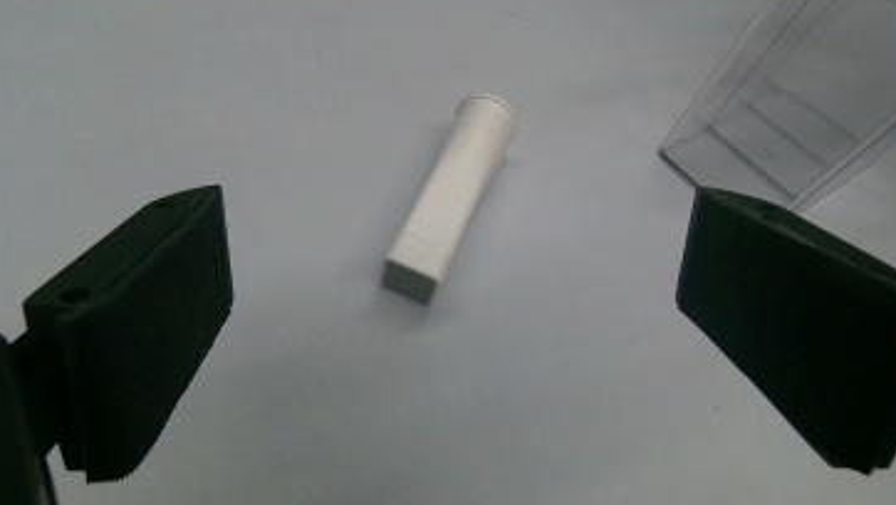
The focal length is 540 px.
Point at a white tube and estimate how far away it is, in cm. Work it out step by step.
Pixel: (451, 199)
Opposite edges: (424, 183), (473, 208)
Size in the image = √((473 - 424)² + (208 - 183)²) = 55 px
Actual size ≈ 1.9 cm
Distance = focal length · actual size / size in the image = 540 · 1.9 / 55 = 18.7 cm
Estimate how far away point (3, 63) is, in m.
0.220
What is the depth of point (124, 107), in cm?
21.6
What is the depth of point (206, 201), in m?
0.088
